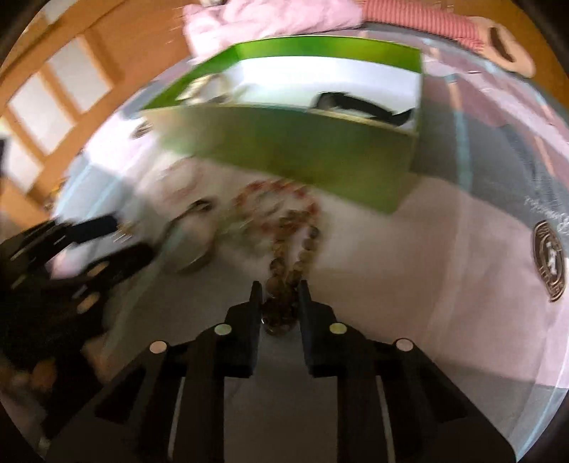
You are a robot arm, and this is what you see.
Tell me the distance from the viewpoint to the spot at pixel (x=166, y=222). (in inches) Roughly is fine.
It's about 7 in away.

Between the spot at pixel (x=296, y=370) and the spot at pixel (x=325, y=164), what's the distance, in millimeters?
approx 127 mm

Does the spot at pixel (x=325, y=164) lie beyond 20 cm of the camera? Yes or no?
no

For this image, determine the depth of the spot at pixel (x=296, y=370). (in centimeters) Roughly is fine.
Somewhere near 11 cm.

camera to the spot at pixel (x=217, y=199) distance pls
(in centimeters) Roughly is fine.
The spot at pixel (x=217, y=199) sits about 18 cm away.

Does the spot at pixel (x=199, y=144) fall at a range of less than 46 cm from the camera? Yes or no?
yes

